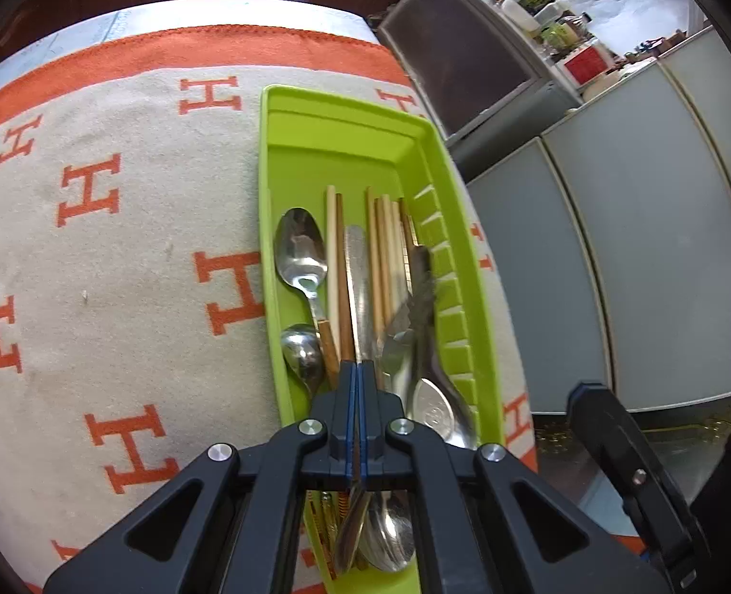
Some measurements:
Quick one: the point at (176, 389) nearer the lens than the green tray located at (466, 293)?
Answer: yes
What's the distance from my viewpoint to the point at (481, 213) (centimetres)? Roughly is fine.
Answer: around 61cm
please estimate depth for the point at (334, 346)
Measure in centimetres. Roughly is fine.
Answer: around 15cm
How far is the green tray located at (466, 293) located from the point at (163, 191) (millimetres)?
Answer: around 187mm
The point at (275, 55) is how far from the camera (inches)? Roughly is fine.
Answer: around 7in
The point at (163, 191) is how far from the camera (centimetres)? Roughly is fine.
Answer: around 13cm
